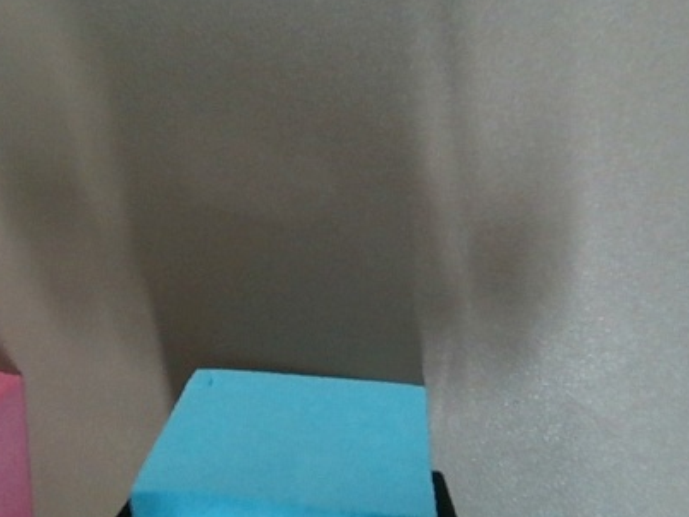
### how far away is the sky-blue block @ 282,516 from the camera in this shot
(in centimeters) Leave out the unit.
12.1

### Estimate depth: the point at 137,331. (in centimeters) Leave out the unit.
18.2

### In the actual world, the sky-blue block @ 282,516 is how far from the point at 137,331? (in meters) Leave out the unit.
0.081

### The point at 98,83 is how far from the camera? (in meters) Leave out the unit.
0.164

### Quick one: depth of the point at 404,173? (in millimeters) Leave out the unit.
159

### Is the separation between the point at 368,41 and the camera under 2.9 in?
No

